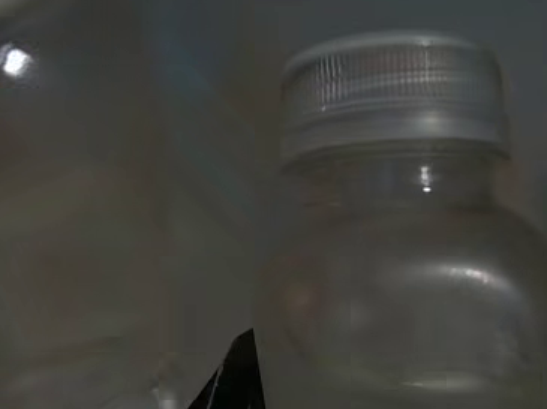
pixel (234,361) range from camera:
9.0 centimeters
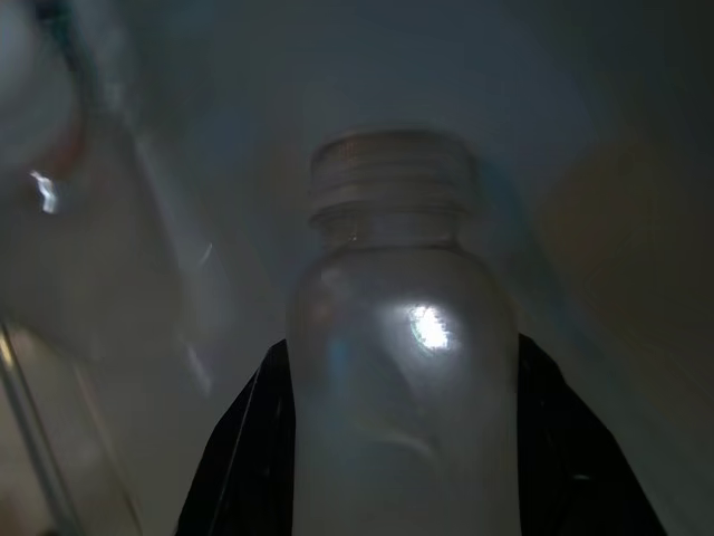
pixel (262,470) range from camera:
7.0 centimeters
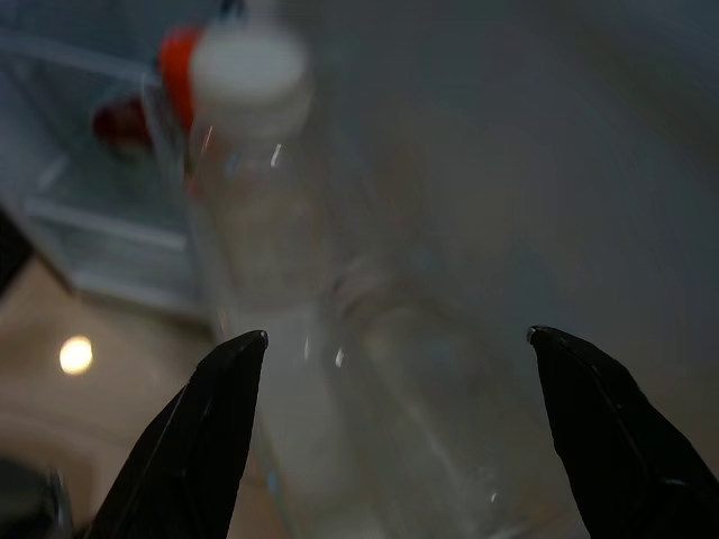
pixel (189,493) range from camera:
6.8 centimeters
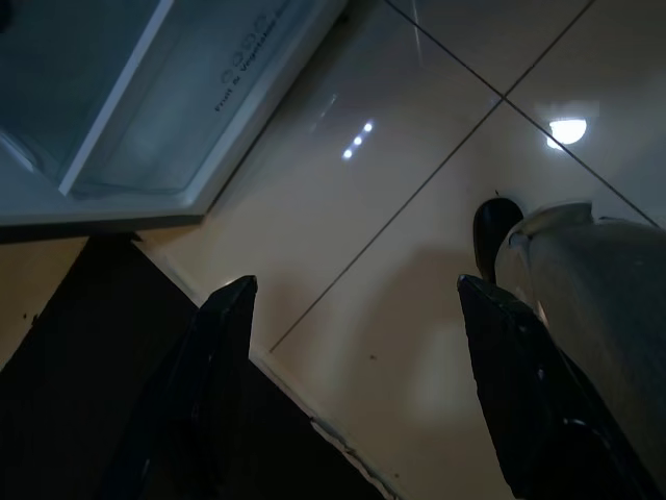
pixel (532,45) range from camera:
52.9 centimeters
